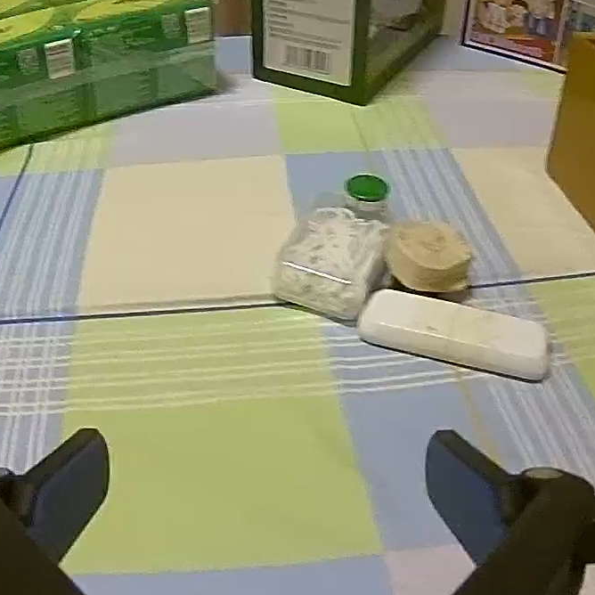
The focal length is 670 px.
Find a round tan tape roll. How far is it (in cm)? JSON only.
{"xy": [432, 258], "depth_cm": 38.9}
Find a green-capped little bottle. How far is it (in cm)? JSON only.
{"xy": [365, 191], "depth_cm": 45.0}
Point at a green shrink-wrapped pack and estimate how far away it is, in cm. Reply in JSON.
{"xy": [65, 56], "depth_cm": 52.3}
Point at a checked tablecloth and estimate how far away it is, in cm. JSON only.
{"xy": [199, 479], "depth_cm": 31.0}
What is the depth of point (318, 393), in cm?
35.5
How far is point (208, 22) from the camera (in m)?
0.579
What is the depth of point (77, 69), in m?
0.536
